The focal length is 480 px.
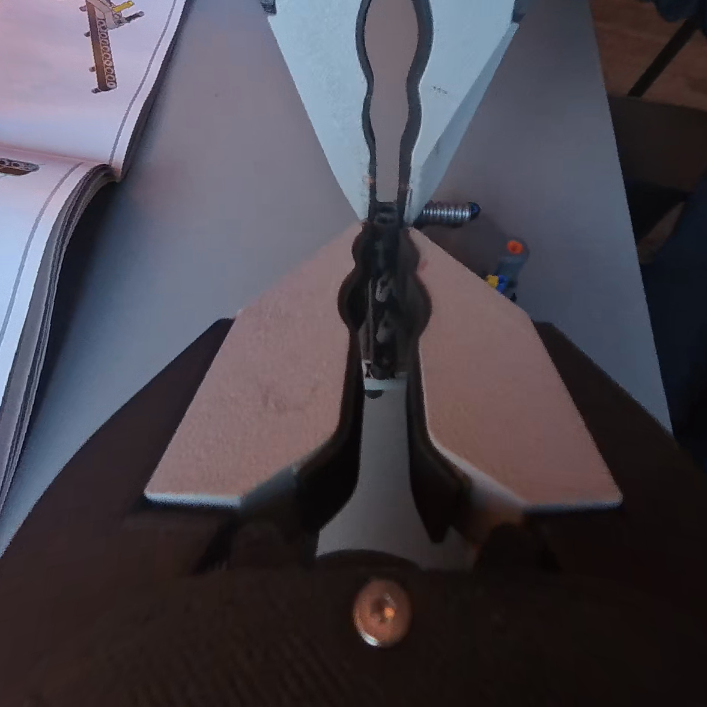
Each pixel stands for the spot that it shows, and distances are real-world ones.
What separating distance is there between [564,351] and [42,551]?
82 millimetres

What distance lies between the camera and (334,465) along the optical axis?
7.5 cm

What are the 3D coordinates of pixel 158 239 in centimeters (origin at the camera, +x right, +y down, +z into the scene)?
(-7.8, -4.9, 19.9)

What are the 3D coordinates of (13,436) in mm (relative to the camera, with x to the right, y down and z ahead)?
(-105, 23, 168)

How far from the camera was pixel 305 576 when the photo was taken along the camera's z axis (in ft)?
0.190

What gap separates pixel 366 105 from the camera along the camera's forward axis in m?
0.120

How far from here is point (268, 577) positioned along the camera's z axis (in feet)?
0.191

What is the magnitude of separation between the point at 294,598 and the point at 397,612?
1.1 cm

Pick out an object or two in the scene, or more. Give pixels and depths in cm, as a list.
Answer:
- spring (445,212): 15.3 cm
- grey table (211,197): 20.8 cm
- beam (381,297): 14.4 cm

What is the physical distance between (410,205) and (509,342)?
0.069 metres

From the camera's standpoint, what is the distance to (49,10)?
8.93 inches

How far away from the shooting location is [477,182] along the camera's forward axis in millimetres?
226

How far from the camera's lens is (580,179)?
0.235 meters

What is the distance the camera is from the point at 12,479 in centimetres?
17.1
